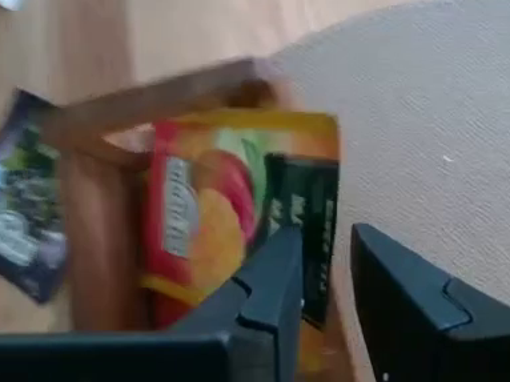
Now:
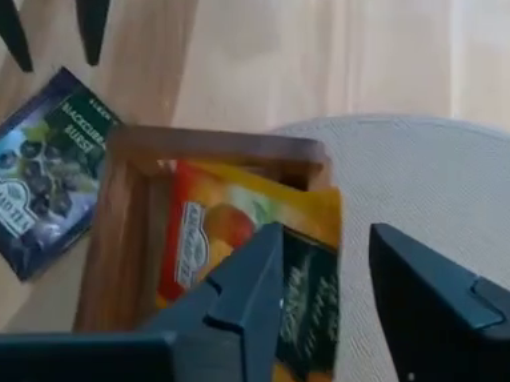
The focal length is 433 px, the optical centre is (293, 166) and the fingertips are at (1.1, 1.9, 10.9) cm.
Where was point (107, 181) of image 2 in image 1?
[64, 179]
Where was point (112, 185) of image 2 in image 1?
[70, 181]
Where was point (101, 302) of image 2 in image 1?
[93, 300]
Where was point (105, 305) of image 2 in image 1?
[99, 302]
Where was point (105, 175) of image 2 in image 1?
[61, 172]
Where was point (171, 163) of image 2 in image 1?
[128, 135]
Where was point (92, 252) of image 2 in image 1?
[72, 253]
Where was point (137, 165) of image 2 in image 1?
[91, 152]
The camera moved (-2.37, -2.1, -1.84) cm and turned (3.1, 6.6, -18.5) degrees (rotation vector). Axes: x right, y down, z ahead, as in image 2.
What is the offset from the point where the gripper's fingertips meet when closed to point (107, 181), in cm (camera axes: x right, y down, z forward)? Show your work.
Same point in image 1: (64, 179)
Lens distortion: small
Corrected for the turn = (64, 179) rotated by (-3.1, -6.6, 18.5) degrees = (2, 117)
Shift in x = 2 - 107 = -105 px
Pixels from centre = 2 - 293 = -291 px
Depth = (focal length * move right - pixels from centre * move ahead) / shift = (433 * (-2.37) - (-291) * (-1.84)) / (-105) = (-1026.21 - 535.44) / (-105) = -1561.65 / (-105) = 14.9 cm
Right of the camera = (x - centre x) * depth / focal length = (107 - 293) * 14.9 / 433 = -6.4 cm
Down from the camera = (y - centre y) * depth / focal length = (181 - 166) * 14.9 / 433 = 0.5 cm
From the fingertips = (right, down, depth) - fingertips = (-6.4, 0.5, 14.9) - (1.1, 1.9, 10.9) = (-7.5, -1.4, 4.0) cm
Would the fingertips close on that exact spot? no
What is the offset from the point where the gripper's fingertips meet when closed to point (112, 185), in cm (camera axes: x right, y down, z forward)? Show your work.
Same point in image 1: (70, 181)
Lens distortion: small
Corrected for the turn = (70, 181) rotated by (-3.1, -6.6, 18.5) degrees = (7, 121)
Shift in x = 7 - 112 = -105 px
Pixels from centre = 7 - 293 = -286 px
Depth = (focal length * move right - pixels from centre * move ahead) / shift = (433 * (-2.37) - (-286) * (-1.84)) / (-105) = (-1026.21 - 526.24) / (-105) = -1552.45 / (-105) = 14.8 cm
Right of the camera = (x - centre x) * depth / focal length = (112 - 293) * 14.8 / 433 = -6.2 cm
Down from the camera = (y - centre y) * depth / focal length = (185 - 166) * 14.8 / 433 = 0.6 cm
From the fingertips = (right, down, depth) - fingertips = (-6.2, 0.6, 14.8) - (1.1, 1.9, 10.9) = (-7.3, -1.3, 3.9) cm
Would the fingertips close on that exact spot? no
